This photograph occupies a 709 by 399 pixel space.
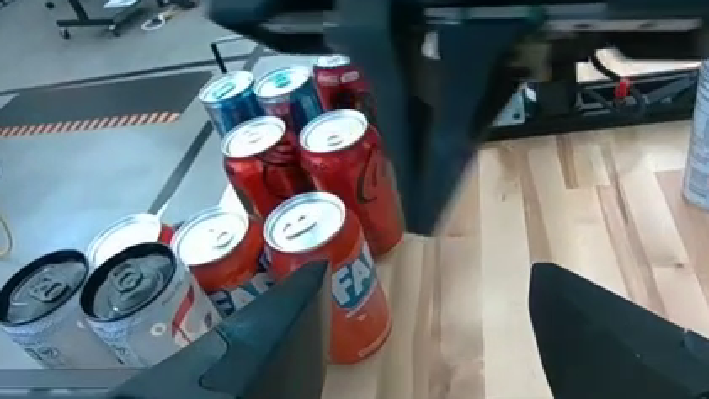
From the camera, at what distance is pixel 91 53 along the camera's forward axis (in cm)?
384.7

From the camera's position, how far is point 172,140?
263.5cm

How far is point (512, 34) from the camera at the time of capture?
168 mm

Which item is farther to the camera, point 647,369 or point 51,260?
point 51,260

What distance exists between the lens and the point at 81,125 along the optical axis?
3.014m

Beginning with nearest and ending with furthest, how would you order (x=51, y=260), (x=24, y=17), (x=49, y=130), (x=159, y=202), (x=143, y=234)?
(x=51, y=260), (x=143, y=234), (x=159, y=202), (x=49, y=130), (x=24, y=17)

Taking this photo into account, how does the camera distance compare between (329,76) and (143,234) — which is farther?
(329,76)

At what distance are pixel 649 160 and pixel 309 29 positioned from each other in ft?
1.489

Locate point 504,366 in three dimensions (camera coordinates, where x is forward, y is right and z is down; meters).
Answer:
(0.421, 0.117, 0.130)

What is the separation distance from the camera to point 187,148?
2.539m

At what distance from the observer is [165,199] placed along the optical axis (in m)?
2.262

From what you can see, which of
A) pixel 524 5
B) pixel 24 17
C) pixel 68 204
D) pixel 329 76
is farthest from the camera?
pixel 24 17

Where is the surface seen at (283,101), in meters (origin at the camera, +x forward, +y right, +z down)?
(0.471, -0.060, -0.084)

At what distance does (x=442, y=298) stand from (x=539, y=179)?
180mm

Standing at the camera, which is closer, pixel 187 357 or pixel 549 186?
pixel 187 357

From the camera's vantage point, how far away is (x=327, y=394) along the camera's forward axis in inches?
15.43

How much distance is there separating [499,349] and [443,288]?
0.079 metres

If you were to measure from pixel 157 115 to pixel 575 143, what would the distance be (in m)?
2.647

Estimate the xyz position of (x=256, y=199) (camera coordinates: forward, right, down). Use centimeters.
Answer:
(44.9, -7.9, 0.0)

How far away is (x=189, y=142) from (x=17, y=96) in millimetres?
1737

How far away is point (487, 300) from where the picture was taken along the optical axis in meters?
0.470

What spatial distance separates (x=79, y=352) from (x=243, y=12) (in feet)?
0.727

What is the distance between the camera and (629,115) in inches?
22.98
